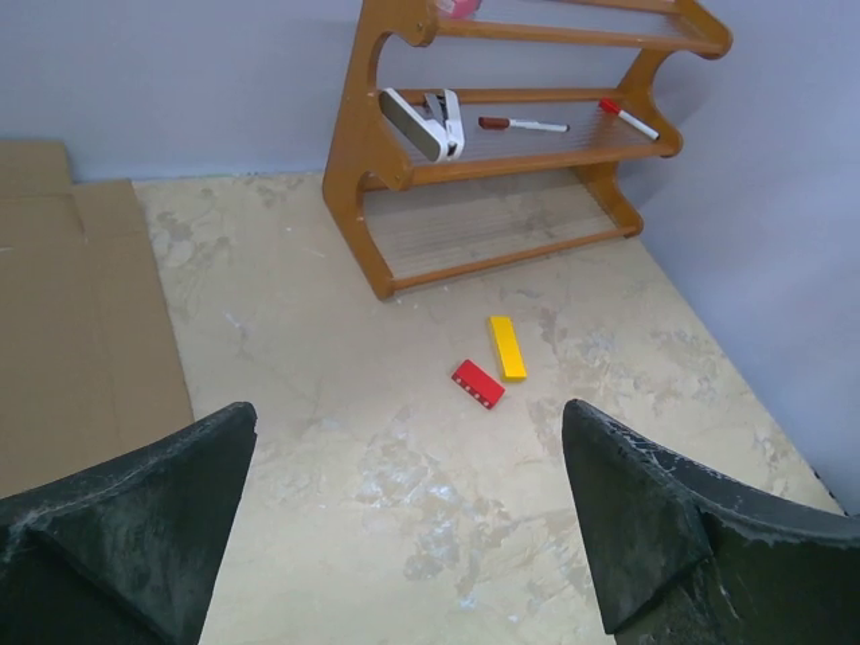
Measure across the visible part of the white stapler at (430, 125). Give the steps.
Real size ≈ 7.4 cm
Edge pixels: (394, 125), (461, 125)
Size in the image = 461 - 394 = 67 px
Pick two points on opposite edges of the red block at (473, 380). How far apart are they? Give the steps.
Real size ≈ 5.8 cm
Edge pixels: (458, 367), (497, 400)
Size in the image = √((497 - 458)² + (400 - 367)²) = 51 px
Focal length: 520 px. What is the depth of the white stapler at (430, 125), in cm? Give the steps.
Distance from the camera = focal length · real size / size in the image = 520 · 7.4 / 67 = 57.4 cm
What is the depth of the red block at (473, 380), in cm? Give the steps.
Distance from the camera = focal length · real size / size in the image = 520 · 5.8 / 51 = 59.1 cm
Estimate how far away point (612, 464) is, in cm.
10.9
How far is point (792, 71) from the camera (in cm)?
69.5
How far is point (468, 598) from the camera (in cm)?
48.2
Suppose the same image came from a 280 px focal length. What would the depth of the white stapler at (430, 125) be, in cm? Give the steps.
Distance from the camera = focal length · real size / size in the image = 280 · 7.4 / 67 = 30.9 cm
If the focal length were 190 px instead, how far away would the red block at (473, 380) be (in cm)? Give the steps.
Distance from the camera = focal length · real size / size in the image = 190 · 5.8 / 51 = 21.6 cm
